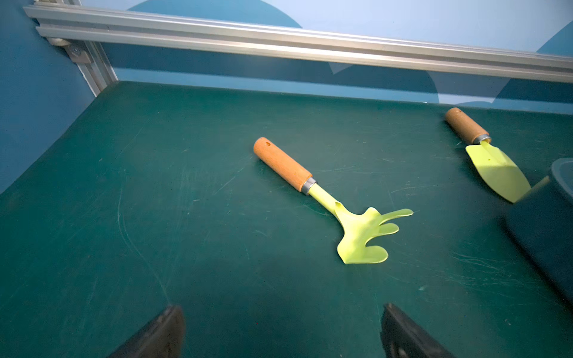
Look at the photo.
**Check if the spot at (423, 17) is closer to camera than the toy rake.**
nope

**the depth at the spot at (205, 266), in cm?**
16.5cm

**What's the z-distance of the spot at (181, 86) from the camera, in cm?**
33.6cm

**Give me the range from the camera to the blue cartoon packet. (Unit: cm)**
not in frame

